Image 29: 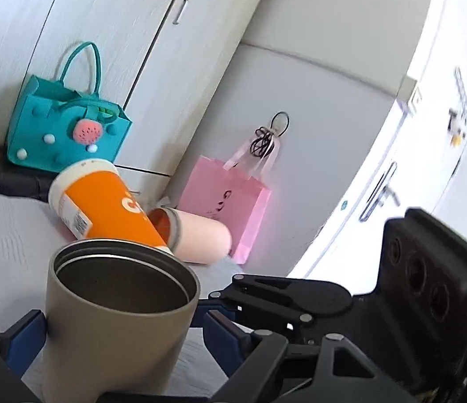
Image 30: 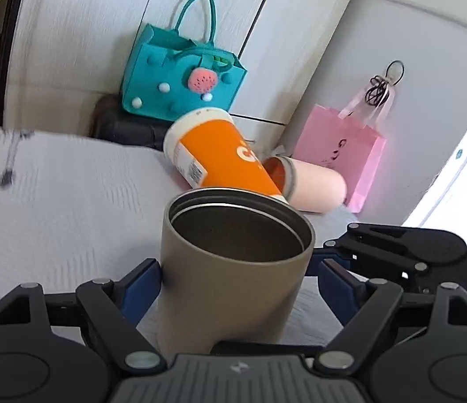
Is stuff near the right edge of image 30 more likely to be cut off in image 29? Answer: no
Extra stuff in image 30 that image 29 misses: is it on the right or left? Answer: left
